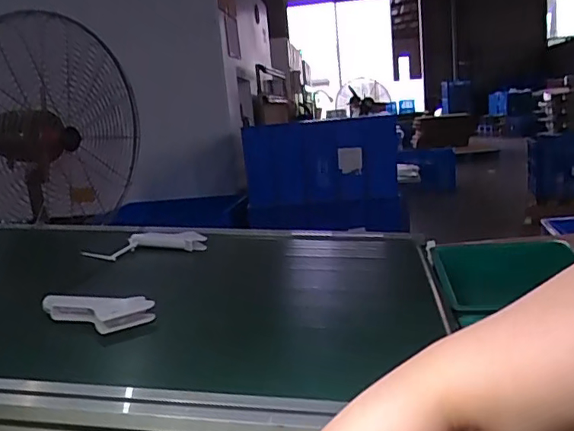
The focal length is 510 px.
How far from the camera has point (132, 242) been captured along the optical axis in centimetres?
94.5

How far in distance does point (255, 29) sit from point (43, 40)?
1.559 metres

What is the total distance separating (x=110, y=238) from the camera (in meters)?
1.089

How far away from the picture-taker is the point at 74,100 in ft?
4.413

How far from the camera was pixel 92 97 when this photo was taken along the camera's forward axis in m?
1.386

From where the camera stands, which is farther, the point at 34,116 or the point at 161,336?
the point at 34,116

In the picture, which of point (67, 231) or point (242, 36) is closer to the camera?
point (67, 231)

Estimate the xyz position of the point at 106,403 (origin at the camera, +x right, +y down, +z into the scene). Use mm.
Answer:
(-163, 170, 466)

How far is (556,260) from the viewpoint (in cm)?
99.8

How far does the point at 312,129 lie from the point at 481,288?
1129 mm

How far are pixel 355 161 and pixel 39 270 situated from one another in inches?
56.22

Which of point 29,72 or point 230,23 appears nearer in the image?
point 29,72

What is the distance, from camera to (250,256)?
1002 millimetres

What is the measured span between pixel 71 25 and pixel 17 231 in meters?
0.528

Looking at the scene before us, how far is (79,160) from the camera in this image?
56.05 inches

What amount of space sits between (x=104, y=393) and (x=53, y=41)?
1042mm

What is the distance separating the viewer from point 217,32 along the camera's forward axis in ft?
6.957

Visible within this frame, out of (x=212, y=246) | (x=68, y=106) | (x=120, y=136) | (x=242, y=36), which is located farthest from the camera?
(x=242, y=36)

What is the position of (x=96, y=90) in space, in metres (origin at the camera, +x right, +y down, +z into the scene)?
(-0.516, -0.339, 1.389)

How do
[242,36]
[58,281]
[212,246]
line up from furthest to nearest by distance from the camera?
[242,36], [58,281], [212,246]

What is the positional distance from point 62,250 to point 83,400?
727mm

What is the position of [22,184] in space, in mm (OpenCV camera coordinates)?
(-702, -82, 1364)

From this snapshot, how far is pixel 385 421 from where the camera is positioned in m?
0.275
